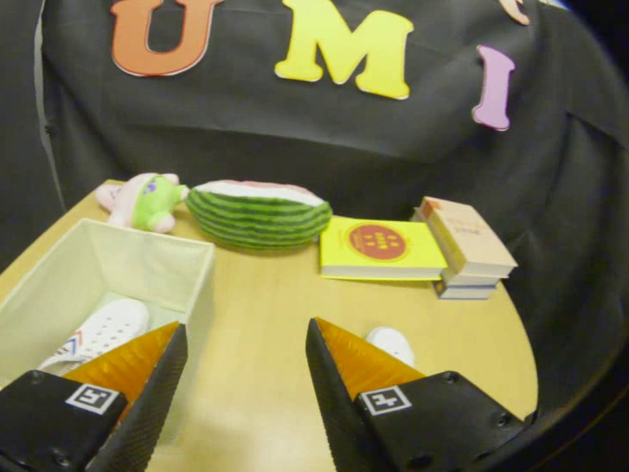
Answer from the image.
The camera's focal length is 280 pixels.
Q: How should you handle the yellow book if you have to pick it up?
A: Grip it firmly by its closed edges so that the cover doesn't flop open.
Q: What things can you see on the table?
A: A bin with a white shoe, plush items, books, a partly hidden white object
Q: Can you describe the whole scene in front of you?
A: I see a light wooden table with an open pale bin holding a white shoe, some plush items, several books and a white object partly hidden behind my right finger. Behind the table hangs a black cloth with large colourful letters on it. My two gripper fingers, with orange inner sides and black-and-white markers, are at the bottom of the view.
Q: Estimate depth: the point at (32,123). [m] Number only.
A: 0.430
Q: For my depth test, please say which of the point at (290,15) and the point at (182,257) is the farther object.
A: point at (290,15)
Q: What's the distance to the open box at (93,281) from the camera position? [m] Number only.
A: 0.306
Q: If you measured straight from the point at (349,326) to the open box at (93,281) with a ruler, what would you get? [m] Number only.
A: 0.420
